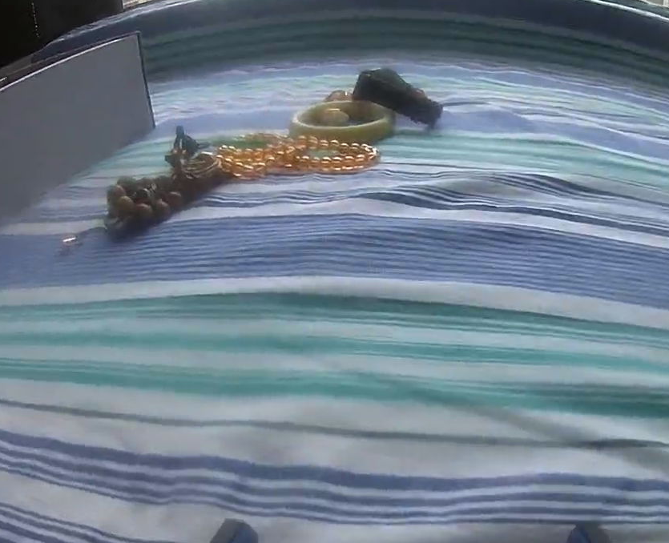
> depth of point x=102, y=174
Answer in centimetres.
Around 35.2 centimetres.
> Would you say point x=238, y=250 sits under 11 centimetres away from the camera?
no
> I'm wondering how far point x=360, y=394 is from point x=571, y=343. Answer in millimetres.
Roughly 78 millimetres in a straight line.
